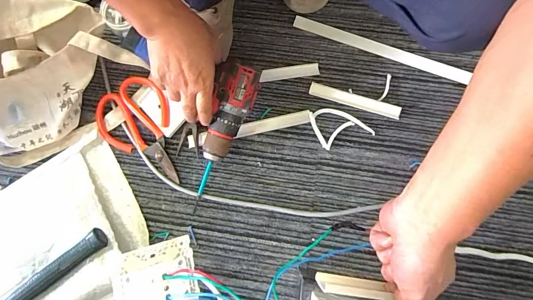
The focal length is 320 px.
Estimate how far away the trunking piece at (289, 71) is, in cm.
54.3
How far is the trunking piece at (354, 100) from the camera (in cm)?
52.6
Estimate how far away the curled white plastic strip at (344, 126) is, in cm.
51.9
